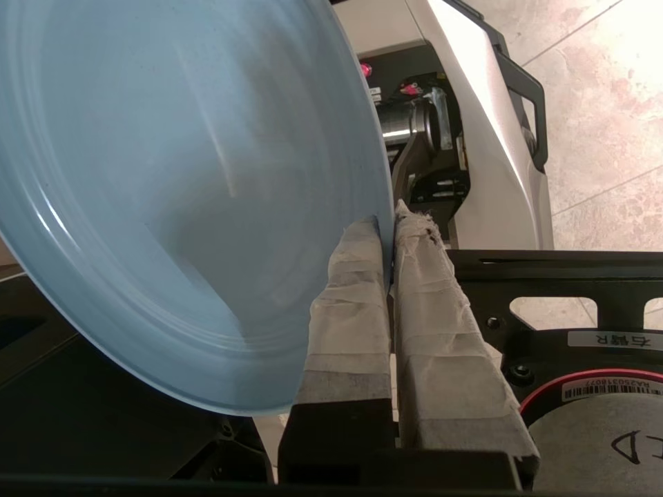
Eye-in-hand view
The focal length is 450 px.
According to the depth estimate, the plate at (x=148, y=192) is 0.222 m from the camera.
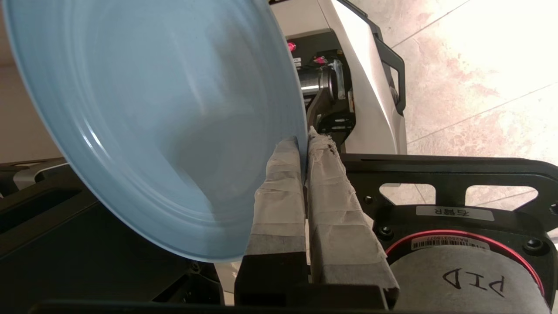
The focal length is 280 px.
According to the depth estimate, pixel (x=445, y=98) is 0.945 m from the camera.
